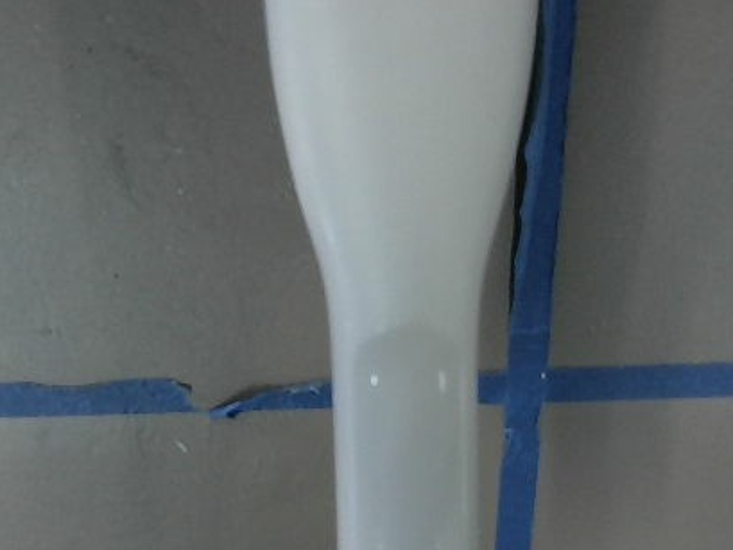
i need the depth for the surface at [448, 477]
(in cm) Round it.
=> 12
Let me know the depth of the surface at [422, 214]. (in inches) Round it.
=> 5
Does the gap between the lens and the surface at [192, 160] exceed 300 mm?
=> No
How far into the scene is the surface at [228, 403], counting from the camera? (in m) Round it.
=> 0.20
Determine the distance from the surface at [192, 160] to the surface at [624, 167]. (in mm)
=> 95
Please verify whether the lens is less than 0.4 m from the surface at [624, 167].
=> Yes
